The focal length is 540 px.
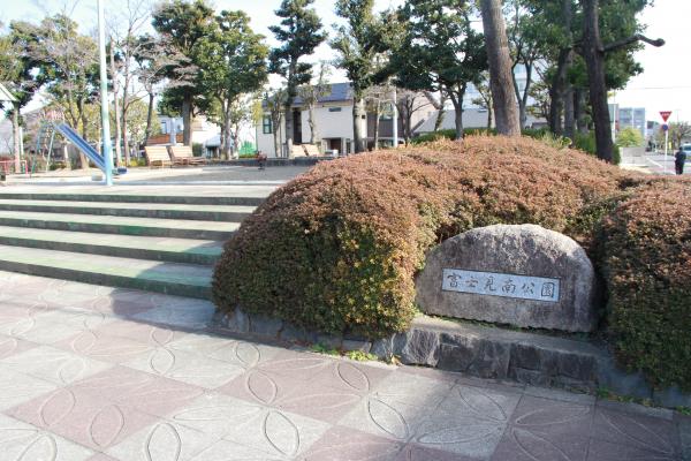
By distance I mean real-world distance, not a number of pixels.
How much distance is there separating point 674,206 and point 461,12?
20670 millimetres

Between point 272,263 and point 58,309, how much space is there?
2.67 m

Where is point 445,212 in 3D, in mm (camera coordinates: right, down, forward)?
(841, -151, 4578)

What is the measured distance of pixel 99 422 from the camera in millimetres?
3252

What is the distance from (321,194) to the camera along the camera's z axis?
14.7 feet

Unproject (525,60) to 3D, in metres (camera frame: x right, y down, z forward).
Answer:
(8.15, -7.68, 24.52)

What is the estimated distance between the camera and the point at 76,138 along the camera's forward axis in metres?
15.9

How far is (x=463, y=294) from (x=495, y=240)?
49cm

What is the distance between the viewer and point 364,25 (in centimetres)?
2614

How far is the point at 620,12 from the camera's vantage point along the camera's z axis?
14992mm

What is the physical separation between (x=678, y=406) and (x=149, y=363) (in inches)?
142

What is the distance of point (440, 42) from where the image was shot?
22062 millimetres

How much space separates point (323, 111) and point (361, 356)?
44604 millimetres

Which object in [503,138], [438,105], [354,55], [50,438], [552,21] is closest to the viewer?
[50,438]

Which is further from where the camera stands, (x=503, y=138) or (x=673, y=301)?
(x=503, y=138)

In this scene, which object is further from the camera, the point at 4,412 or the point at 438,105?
the point at 438,105

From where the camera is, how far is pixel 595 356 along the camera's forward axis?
3.49 metres

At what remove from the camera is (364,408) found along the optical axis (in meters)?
3.37

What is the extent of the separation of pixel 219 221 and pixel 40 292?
233cm

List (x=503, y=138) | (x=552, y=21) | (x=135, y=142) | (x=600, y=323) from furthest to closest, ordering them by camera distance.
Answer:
(x=135, y=142), (x=552, y=21), (x=503, y=138), (x=600, y=323)

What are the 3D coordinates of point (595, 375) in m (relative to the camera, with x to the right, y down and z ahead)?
(1.61, 0.93, 3.49)

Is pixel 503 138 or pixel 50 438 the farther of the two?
pixel 503 138

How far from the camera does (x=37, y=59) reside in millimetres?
30141
